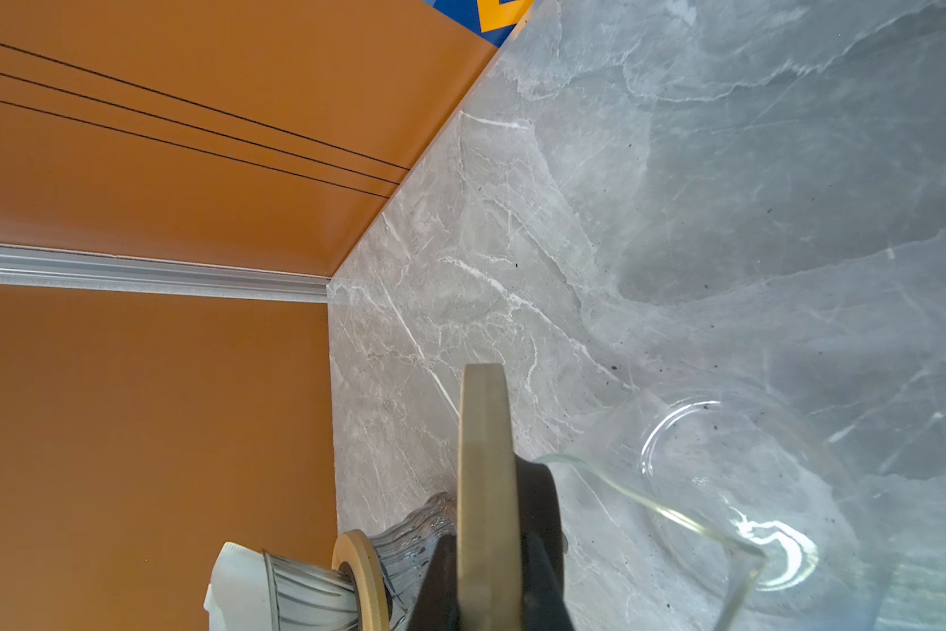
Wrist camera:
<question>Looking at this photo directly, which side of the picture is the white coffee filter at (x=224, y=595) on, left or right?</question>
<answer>left</answer>
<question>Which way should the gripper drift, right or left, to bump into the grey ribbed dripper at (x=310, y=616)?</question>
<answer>left</answer>
